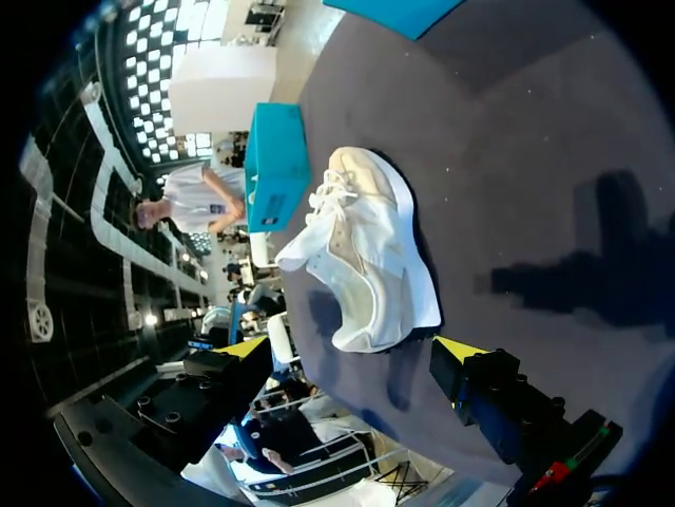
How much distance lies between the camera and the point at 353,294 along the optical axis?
0.916ft

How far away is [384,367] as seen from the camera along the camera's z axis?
36.4 centimetres

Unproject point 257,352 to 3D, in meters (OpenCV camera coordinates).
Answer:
(-0.046, 0.045, 0.095)

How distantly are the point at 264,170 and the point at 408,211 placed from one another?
14.92 inches

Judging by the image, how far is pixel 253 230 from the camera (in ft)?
2.462

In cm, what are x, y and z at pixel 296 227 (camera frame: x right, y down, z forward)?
(-17.5, -10.1, 68.1)

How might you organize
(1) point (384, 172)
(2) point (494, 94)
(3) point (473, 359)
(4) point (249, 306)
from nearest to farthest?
(3) point (473, 359), (2) point (494, 94), (1) point (384, 172), (4) point (249, 306)

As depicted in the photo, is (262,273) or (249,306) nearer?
(249,306)

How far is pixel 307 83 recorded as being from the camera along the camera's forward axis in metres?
0.497

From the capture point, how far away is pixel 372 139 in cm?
30.8

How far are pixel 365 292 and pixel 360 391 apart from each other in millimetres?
333

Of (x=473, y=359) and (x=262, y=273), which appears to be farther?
(x=262, y=273)

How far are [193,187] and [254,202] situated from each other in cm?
85.5

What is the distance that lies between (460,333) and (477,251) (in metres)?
0.096

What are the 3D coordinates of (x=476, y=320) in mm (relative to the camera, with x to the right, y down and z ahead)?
(132, 65, 205)

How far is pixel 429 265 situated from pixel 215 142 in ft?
24.968

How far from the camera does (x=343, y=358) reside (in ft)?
1.701

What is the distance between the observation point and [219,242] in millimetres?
6520

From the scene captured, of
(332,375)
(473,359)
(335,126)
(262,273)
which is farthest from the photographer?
(262,273)

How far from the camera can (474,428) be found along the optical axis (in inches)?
7.77

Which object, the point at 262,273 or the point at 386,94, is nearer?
the point at 386,94

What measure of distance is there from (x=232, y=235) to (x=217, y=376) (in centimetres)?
778.4

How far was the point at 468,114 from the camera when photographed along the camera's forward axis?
170mm
